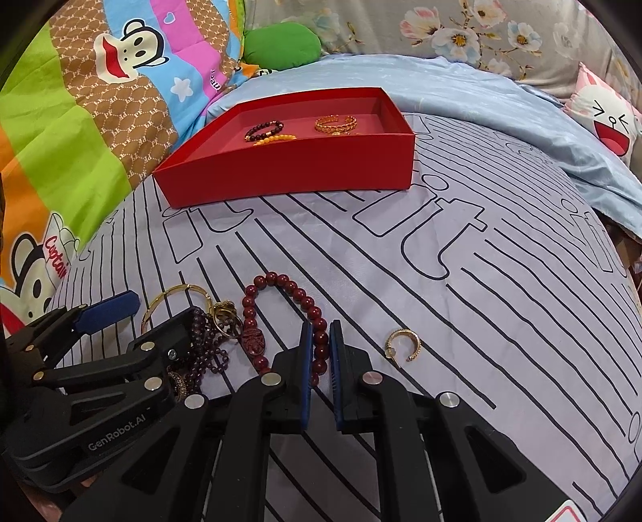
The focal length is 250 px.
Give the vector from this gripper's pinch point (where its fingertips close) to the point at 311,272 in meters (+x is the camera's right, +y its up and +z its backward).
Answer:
(-0.008, 0.035, -0.025)

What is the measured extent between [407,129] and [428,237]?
0.093 metres

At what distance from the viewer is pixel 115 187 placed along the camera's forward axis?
0.896ft

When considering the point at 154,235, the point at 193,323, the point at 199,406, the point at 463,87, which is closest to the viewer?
the point at 199,406

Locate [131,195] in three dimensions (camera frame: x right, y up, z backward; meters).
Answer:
(-0.285, 0.112, -0.279)

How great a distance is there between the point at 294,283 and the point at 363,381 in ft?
0.269

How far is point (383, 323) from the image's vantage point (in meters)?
0.127

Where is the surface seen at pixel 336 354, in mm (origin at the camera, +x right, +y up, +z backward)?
(6, -33, -95)

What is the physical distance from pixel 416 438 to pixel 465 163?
26.7 centimetres

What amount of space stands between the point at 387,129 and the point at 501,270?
0.226 metres

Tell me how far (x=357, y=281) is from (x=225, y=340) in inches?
3.34

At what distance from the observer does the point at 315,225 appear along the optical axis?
179mm

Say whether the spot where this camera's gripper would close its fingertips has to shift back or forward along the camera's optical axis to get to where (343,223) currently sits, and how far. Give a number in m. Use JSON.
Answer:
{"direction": "forward", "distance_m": 0.047}

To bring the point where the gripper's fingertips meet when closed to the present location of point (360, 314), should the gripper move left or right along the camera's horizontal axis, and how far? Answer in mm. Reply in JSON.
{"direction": "right", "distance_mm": 19}

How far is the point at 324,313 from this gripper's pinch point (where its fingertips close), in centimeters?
1.4

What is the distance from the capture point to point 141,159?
12.16 inches

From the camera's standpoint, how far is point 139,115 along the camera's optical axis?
286 millimetres

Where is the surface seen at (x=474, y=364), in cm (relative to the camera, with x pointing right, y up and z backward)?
(7.8, -4.8, -10.4)

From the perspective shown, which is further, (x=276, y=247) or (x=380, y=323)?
(x=276, y=247)

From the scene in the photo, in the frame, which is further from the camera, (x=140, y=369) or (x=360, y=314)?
(x=360, y=314)

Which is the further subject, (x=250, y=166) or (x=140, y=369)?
(x=250, y=166)

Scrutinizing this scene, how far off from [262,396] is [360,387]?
0.032 meters

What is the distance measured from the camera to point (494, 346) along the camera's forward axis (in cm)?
10.6

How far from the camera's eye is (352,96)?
12.51 inches

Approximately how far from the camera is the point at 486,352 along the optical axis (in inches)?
4.15

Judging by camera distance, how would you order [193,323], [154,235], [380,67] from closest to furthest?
1. [193,323]
2. [154,235]
3. [380,67]

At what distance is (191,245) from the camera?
18.6 centimetres
